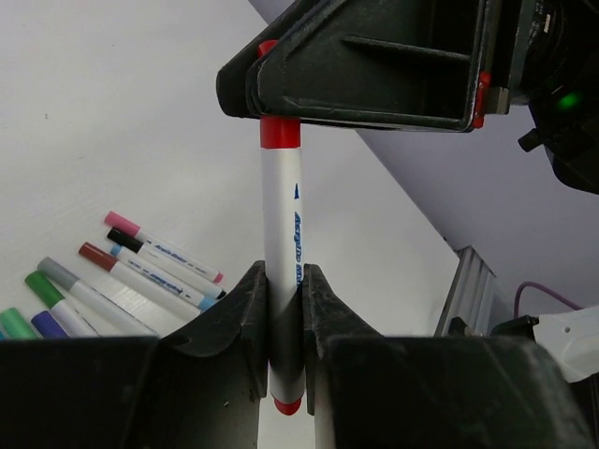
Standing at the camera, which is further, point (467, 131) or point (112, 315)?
point (112, 315)

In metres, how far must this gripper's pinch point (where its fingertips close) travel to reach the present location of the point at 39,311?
0.235

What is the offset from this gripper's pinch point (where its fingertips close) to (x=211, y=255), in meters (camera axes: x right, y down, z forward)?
(-0.089, 0.011, 0.236)

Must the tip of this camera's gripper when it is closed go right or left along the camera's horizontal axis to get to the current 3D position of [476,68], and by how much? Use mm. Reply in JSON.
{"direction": "right", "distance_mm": 66}

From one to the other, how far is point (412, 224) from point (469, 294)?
0.164 metres

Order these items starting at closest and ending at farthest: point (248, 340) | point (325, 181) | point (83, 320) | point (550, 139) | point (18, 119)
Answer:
point (248, 340) → point (550, 139) → point (83, 320) → point (18, 119) → point (325, 181)

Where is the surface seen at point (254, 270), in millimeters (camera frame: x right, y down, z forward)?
(-17, 15, 132)

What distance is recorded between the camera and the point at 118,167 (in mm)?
364

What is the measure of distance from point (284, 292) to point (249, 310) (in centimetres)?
2.2

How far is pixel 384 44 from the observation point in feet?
0.376

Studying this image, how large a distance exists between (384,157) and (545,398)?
0.730 m

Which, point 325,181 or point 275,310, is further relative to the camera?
point 325,181

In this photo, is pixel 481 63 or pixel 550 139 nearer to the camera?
pixel 481 63

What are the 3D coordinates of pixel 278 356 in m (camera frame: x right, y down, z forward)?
(-0.007, 0.040, 0.115)

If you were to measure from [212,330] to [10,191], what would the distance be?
0.313 m

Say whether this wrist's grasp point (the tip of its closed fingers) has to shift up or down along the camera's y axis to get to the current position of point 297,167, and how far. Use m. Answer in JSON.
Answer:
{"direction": "up", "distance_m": 0.035}

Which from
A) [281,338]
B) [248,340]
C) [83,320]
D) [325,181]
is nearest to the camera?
[248,340]

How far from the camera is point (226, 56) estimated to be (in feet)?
1.788

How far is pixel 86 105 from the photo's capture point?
373mm

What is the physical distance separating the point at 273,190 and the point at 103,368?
0.084m

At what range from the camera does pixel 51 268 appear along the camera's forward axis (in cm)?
28.6

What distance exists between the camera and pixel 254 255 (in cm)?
41.8

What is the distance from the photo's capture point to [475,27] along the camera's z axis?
0.121 metres

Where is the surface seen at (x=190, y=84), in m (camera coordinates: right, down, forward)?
(-0.145, -0.189, 0.474)

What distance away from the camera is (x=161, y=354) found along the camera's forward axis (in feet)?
0.129

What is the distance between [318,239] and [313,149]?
0.163 metres

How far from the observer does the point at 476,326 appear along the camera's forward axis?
0.625m
